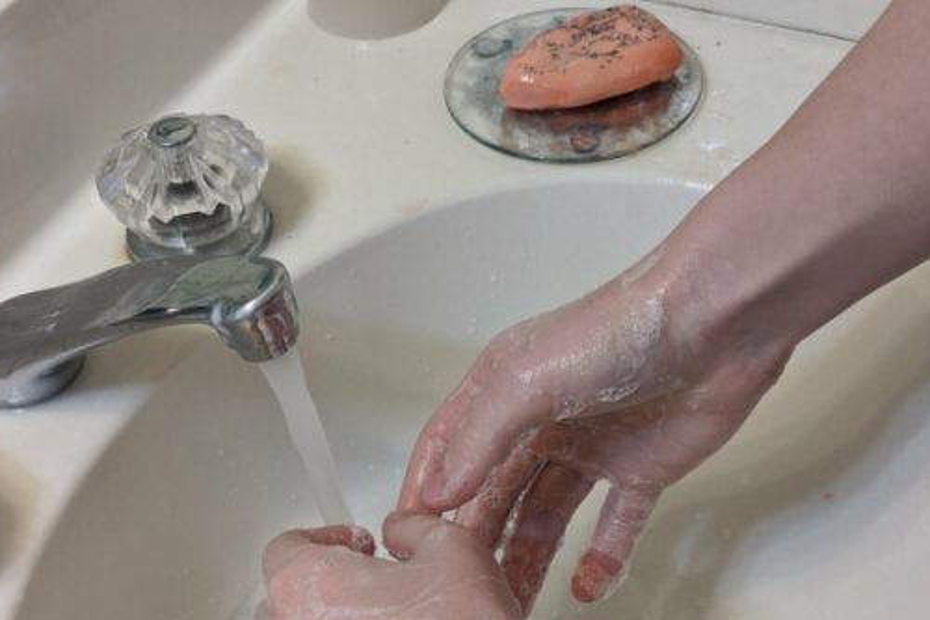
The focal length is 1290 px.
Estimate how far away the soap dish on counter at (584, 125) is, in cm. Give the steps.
Endpoints: (444, 85), (706, 85)
Actual size ≈ 11.7 cm
Size in the image = 706 − 444 = 262 px
Depth = focal length × actual size / size in the image = 1290 × 11.7 / 262 = 57.6 cm
